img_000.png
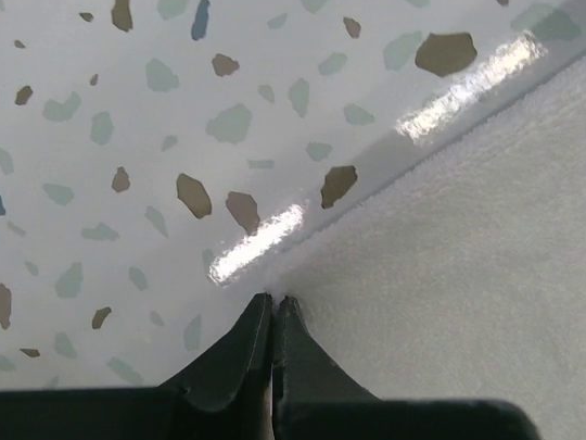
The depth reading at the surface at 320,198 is 17 cm.
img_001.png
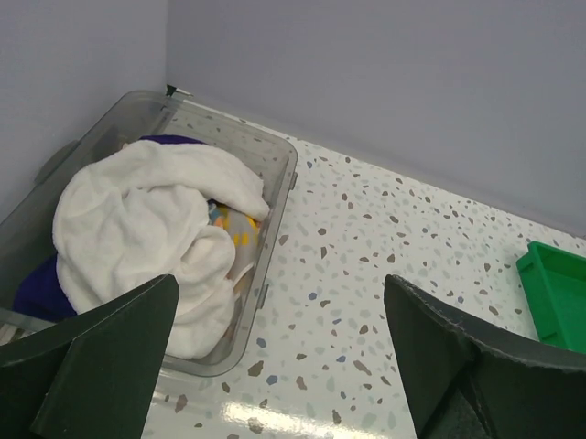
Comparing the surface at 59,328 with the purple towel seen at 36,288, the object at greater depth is the purple towel seen at 36,288.
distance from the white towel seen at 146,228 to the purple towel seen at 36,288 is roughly 14 cm
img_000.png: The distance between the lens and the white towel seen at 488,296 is 16 cm.
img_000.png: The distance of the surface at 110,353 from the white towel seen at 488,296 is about 17 cm.
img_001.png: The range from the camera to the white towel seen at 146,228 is 45 cm.
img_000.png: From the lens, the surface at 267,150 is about 17 cm away.
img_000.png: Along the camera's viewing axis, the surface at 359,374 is 17 cm out.
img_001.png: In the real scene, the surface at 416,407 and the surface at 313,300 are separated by 46 cm, point to point.
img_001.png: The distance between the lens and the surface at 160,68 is 72 cm.
